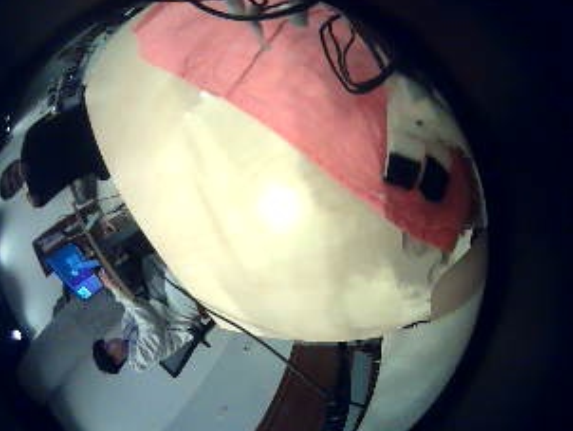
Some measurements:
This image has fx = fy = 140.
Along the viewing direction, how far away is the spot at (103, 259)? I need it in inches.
approx. 12.0 in
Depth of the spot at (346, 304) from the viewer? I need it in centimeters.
approx. 13.6 cm
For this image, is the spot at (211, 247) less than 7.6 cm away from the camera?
no
